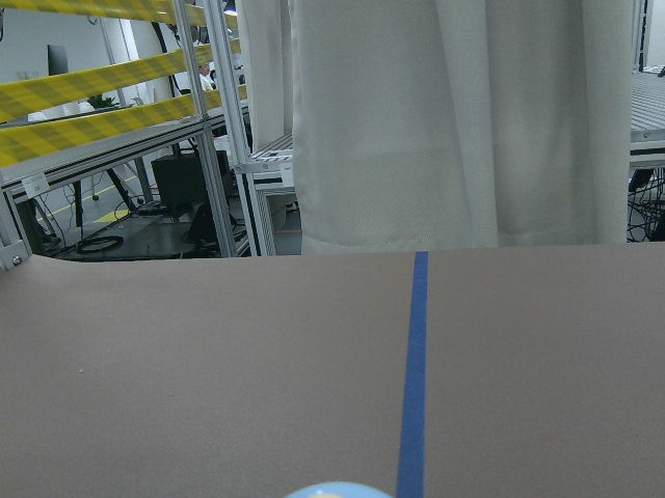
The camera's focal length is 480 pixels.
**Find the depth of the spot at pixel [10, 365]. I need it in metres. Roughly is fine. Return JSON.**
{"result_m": 0.31}

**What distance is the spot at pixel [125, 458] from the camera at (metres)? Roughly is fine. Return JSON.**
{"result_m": 0.22}

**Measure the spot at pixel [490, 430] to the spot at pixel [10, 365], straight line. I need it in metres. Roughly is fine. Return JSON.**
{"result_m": 0.30}

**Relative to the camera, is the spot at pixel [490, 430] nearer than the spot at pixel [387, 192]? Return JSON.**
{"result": true}

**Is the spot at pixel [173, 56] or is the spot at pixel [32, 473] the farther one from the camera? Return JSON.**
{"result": "spot at pixel [173, 56]"}

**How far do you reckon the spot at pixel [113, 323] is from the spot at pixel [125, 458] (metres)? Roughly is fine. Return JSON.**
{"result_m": 0.15}

